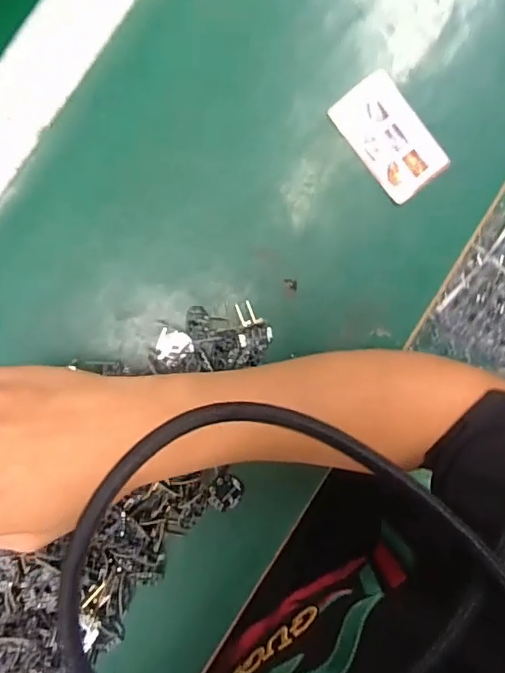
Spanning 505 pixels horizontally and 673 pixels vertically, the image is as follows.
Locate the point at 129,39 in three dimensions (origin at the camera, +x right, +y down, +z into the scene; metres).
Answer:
(-0.086, -0.207, 0.362)

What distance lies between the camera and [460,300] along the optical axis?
104.9 cm

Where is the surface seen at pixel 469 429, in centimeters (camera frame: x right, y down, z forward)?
(12.4, 5.3, 29.7)

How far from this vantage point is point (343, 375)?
0.30 m

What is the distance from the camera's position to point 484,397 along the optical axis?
31.3cm

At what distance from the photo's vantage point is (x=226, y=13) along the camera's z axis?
0.39 metres

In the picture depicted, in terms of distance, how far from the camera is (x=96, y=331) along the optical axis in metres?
0.36

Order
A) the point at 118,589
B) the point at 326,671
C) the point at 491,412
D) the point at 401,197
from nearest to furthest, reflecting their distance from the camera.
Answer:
1. the point at 326,671
2. the point at 491,412
3. the point at 118,589
4. the point at 401,197

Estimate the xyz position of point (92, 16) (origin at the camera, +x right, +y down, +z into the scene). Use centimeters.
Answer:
(-11.1, -22.2, 35.9)

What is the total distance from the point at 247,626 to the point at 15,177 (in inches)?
13.89

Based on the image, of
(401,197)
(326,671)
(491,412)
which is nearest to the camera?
(326,671)

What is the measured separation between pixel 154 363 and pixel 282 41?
0.26 m

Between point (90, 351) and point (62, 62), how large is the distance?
0.20 m

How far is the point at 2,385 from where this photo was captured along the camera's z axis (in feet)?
0.78

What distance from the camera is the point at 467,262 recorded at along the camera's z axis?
1.02 m

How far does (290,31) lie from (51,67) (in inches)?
7.07

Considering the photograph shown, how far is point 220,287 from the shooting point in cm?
37.0

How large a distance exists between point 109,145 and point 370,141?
0.19 m

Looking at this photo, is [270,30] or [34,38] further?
[270,30]

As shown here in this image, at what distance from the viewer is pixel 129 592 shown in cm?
35.9

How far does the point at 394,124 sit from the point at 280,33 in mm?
115

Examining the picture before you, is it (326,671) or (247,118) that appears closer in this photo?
(326,671)
